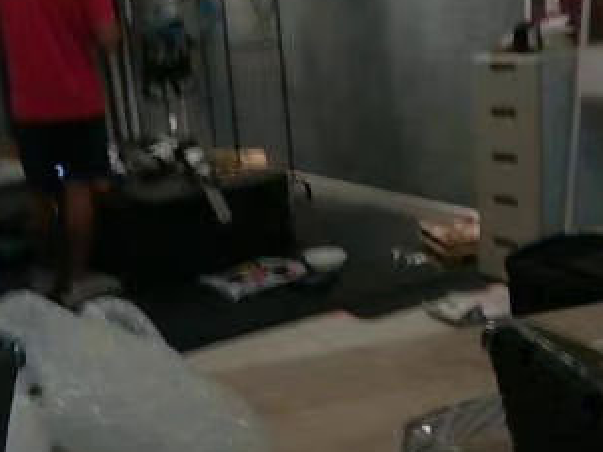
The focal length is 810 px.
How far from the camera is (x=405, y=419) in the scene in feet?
1.749

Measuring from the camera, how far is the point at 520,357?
10.8cm

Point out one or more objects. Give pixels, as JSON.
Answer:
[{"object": "person", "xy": [50, 86]}]

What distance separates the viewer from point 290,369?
62.0 cm

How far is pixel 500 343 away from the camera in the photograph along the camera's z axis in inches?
4.49
